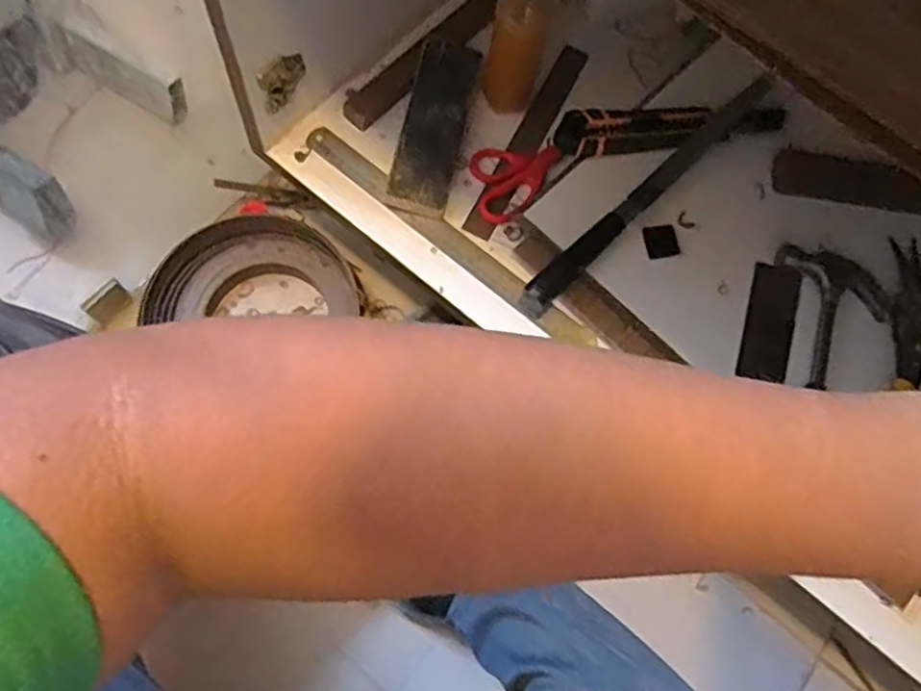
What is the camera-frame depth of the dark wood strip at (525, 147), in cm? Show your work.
Edge pixels: (578, 49), (473, 235)
Physical span across the view ≈ 21.4 cm
Apparent span = √((578 − 473)² + (235 − 49)²) = 214 px
Focal length ≈ 730 px
Distance from the camera = focal length × physical span ÷ apparent span = 730 × 21.4 ÷ 214 = 73.0 cm
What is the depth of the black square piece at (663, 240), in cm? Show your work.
Edge pixels: (644, 244), (677, 239)
Physical span across the view ≈ 3.1 cm
Apparent span = √((677 − 644)² + (244 − 239)²) = 33 px
Distance from the camera = focal length × physical span ÷ apparent span = 730 × 3.1 ÷ 33 = 68.6 cm
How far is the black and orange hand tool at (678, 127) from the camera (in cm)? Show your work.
Edge pixels: (553, 133), (783, 127)
Physical span across the view ≈ 21.5 cm
Apparent span = √((783 − 553)² + (133 − 127)²) = 230 px
Distance from the camera = focal length × physical span ÷ apparent span = 730 × 21.5 ÷ 230 = 68.2 cm
